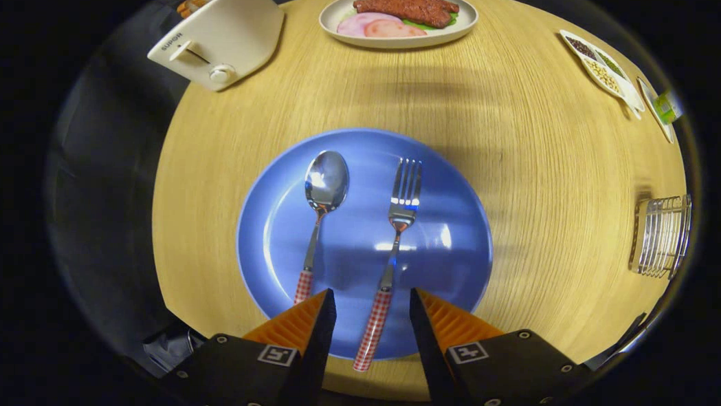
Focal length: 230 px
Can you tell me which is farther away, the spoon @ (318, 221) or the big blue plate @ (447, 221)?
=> The spoon
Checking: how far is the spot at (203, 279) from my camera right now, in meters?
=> 0.257 meters
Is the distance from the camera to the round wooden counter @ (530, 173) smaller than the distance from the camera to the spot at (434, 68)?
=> Yep
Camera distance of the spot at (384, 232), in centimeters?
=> 18.2 centimeters
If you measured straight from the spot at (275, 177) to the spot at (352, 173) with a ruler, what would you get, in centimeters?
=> 7.0 centimeters
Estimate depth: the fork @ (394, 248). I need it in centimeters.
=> 17.6 centimeters
